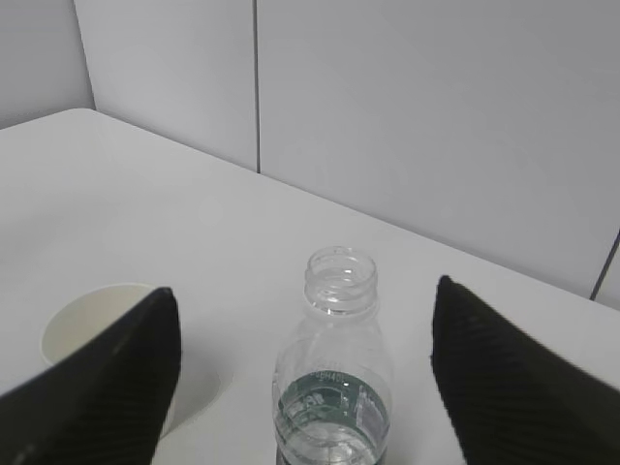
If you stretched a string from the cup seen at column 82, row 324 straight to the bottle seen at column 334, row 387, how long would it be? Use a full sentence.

The real-world distance between the cup seen at column 82, row 324 and the bottle seen at column 334, row 387 is approximately 0.178 m.

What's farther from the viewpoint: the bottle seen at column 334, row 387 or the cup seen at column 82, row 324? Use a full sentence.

Checking the bottle seen at column 334, row 387 against the cup seen at column 82, row 324, the farther from the camera turns out to be the cup.

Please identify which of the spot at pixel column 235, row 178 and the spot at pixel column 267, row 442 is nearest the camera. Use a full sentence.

Looking at the spot at pixel column 235, row 178 and the spot at pixel column 267, row 442, the camera sits closer to the spot at pixel column 267, row 442.

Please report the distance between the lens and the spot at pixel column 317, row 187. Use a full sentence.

Looking through the camera, the spot at pixel column 317, row 187 is about 0.601 m away.

